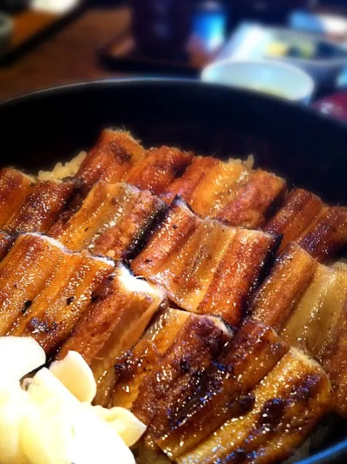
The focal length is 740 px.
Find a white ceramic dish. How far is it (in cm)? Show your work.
Pixel: (262, 78)
Edge pixels: (206, 68), (313, 87)
Size in pixels = sqrt((313 - 206)^2 + (87 - 68)^2) = 109 px
Real size: about 10.1 cm
Distance = focal length * real size / size in pixels = 740 * 10.1 / 109 = 68.6 cm
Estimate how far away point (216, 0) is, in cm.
96.1
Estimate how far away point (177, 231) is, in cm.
45.0
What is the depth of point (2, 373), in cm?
39.0
